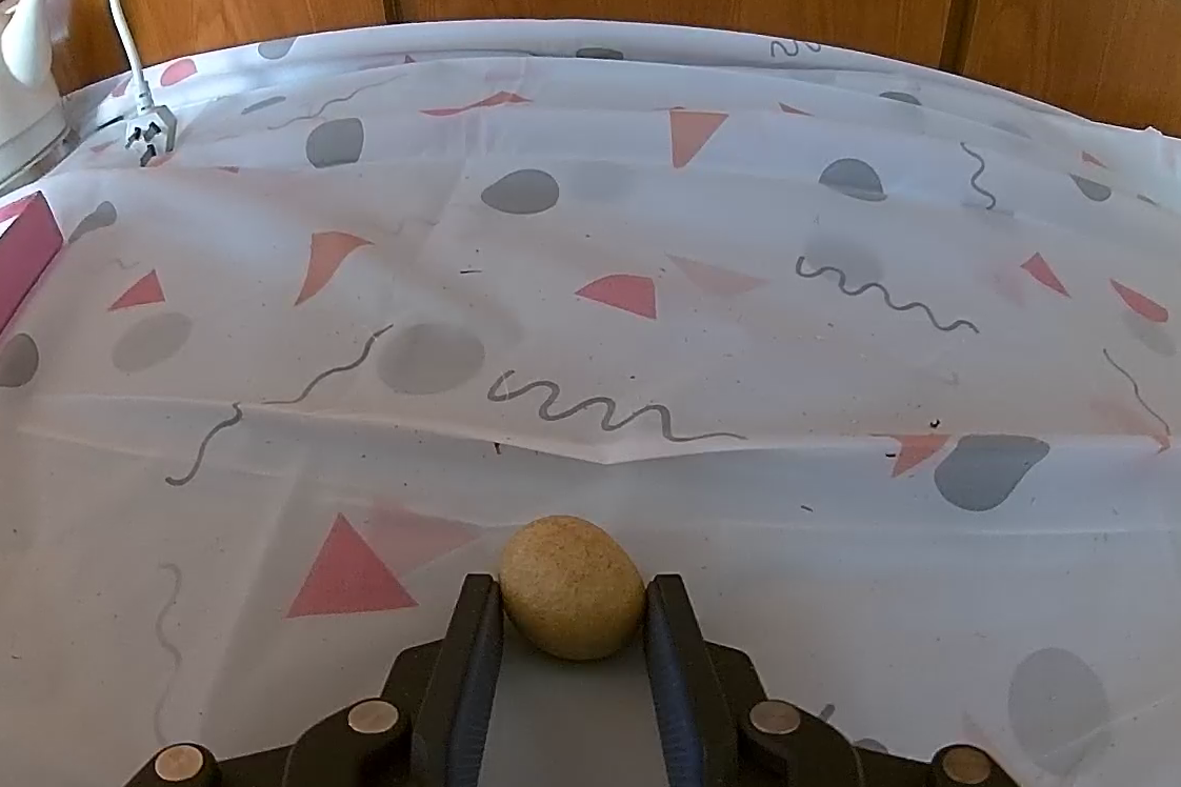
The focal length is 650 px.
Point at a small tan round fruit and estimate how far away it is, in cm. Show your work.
Position in the image: (571, 585)
Opposite edges: (510, 538), (630, 641)
Size in pixels = sqrt((630 - 510)**2 + (641 - 538)**2) = 158 px
Physical size ~ 2.9 cm
Distance = focal length * physical size / size in pixels = 650 * 2.9 / 158 = 11.9 cm
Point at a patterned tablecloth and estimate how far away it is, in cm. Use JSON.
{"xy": [692, 278], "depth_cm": 20.5}
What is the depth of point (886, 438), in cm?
13.4
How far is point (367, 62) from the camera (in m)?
0.366
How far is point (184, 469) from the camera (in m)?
0.147
